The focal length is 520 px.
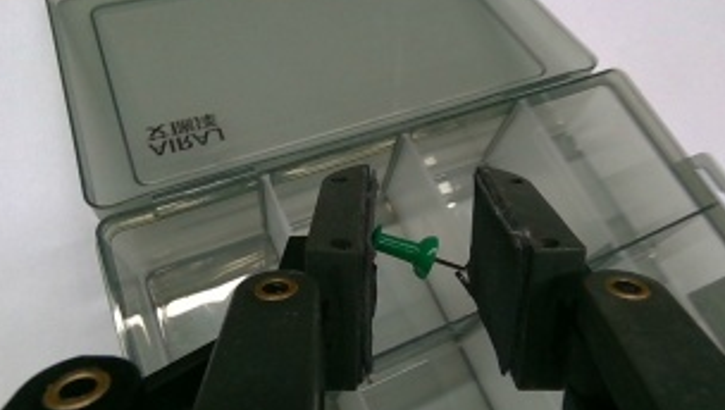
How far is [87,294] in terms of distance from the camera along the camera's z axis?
177mm

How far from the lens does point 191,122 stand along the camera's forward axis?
19.5cm

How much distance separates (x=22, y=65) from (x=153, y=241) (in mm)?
105

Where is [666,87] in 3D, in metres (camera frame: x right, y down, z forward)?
(0.153, -0.060, 0.252)

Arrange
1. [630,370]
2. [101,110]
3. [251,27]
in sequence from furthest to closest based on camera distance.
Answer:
[251,27] > [101,110] > [630,370]

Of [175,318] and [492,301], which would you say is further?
[175,318]

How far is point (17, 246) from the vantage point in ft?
0.596

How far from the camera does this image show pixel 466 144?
207 mm

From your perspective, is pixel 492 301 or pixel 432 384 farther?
pixel 432 384

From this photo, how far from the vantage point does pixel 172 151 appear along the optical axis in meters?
0.188

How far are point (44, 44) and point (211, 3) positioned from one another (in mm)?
70

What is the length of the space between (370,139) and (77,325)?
4.46 inches

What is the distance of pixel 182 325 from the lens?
6.90 inches

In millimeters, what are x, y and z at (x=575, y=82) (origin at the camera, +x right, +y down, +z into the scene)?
(84, -48, 200)

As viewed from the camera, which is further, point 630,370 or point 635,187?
point 635,187

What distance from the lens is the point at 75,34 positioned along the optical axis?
0.215m

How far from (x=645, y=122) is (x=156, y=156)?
18.1 centimetres

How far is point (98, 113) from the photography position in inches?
7.70

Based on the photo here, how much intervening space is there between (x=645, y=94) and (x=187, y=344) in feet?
0.767

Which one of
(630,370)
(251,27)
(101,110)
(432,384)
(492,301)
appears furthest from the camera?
(251,27)

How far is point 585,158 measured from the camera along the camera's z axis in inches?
8.63

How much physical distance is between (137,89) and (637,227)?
0.670 ft

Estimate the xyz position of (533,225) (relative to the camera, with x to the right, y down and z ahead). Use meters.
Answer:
(0.025, 0.003, 0.073)
